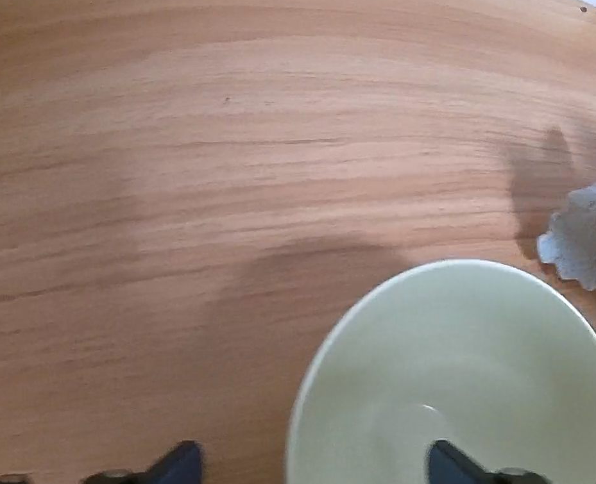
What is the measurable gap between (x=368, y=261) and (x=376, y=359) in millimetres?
58

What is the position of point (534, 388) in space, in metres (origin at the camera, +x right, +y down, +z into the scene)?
(0.082, 0.048, 0.146)

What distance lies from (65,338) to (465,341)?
0.469ft

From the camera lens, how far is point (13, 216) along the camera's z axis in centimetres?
17.4

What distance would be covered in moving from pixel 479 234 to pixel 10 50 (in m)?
0.258

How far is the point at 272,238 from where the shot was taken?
19.2 centimetres

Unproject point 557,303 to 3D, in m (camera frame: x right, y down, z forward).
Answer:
(0.083, 0.017, 0.136)

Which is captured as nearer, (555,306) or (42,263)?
(555,306)

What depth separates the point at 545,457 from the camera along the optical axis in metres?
0.138

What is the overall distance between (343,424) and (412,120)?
0.517 ft

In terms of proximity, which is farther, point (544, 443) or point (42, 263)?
point (42, 263)

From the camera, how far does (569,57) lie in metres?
0.304

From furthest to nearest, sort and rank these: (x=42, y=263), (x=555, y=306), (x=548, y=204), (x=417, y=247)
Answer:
(x=548, y=204) → (x=417, y=247) → (x=42, y=263) → (x=555, y=306)

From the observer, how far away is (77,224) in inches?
7.02

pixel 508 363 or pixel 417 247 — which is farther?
pixel 417 247

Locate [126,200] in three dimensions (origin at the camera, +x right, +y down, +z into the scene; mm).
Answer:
(-69, -18, 187)

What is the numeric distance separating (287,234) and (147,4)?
15.8 cm

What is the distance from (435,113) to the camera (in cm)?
24.1

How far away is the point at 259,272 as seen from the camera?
186 mm

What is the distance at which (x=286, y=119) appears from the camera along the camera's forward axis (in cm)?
21.8

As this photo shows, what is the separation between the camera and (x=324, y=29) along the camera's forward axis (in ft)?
0.818

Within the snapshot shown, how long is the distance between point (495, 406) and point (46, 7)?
29.9cm

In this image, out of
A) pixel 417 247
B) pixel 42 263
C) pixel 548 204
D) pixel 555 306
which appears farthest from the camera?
pixel 548 204
